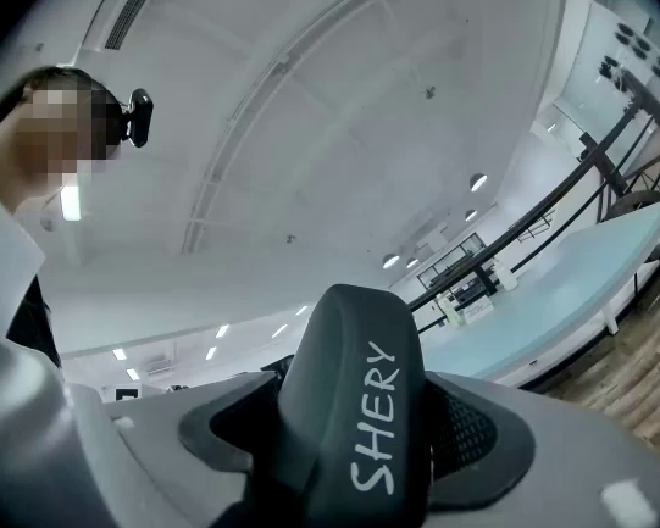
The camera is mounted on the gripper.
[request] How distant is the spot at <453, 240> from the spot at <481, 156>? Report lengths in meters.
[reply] The 3D distance between the spot at <481, 156> and the spot at <453, 240> comes to 3.75 m.
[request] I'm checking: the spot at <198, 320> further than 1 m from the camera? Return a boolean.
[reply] true
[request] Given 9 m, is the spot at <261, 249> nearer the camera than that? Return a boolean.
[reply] true
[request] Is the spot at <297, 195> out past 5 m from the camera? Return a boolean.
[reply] false
